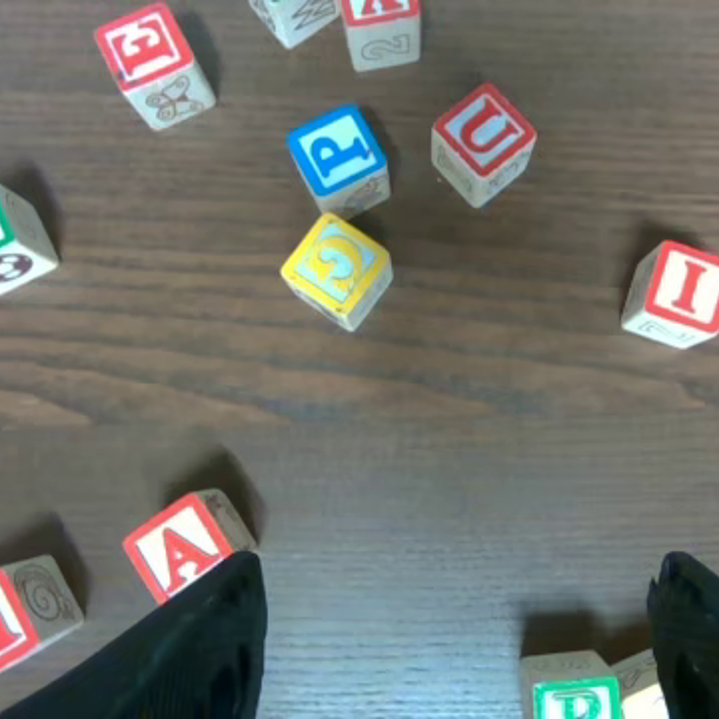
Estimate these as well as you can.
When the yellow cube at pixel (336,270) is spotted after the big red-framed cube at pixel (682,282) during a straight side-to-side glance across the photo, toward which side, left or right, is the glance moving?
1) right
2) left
2
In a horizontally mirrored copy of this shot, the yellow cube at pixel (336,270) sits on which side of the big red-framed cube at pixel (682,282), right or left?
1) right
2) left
1
